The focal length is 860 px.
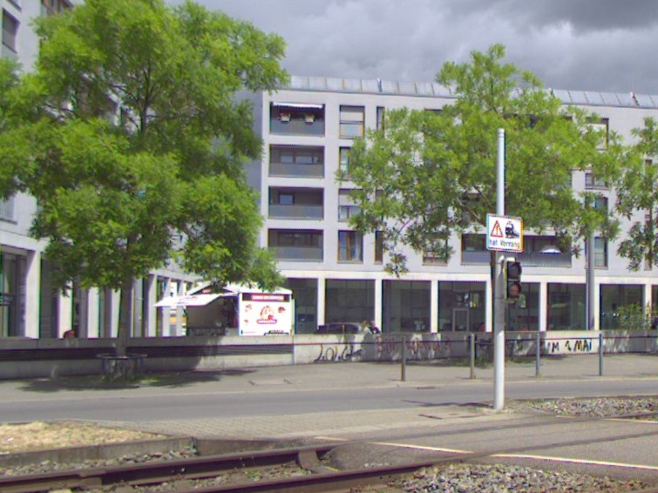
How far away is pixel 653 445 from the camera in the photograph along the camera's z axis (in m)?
8.51

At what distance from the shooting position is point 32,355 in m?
19.3

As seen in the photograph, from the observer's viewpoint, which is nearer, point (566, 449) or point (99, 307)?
point (566, 449)

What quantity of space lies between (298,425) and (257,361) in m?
10.7

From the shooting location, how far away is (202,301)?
34.2 metres

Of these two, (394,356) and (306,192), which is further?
(306,192)

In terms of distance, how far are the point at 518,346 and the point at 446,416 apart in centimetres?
1393

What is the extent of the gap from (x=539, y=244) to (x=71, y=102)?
48048 millimetres

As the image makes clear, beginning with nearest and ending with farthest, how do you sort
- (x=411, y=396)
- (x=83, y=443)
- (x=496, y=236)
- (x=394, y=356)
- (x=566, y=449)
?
(x=566, y=449) → (x=83, y=443) → (x=496, y=236) → (x=411, y=396) → (x=394, y=356)

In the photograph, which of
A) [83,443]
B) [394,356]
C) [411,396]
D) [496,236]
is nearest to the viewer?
[83,443]

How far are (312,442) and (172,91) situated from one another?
979 cm

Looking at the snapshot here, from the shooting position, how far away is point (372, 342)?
890 inches

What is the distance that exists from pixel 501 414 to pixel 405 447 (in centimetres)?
304

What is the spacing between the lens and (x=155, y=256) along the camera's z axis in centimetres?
1655

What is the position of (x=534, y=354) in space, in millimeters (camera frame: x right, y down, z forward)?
(5389, 2703, 21901)

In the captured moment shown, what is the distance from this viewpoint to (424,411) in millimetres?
11899

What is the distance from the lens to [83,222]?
15920mm

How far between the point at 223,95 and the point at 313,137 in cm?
4280

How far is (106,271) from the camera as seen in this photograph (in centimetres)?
1637

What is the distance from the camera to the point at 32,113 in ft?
60.6

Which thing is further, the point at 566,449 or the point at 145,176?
the point at 145,176

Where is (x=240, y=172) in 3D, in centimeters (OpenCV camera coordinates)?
(-203, -167, 2063)

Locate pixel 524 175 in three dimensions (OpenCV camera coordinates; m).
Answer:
(4.93, -1.72, 21.39)
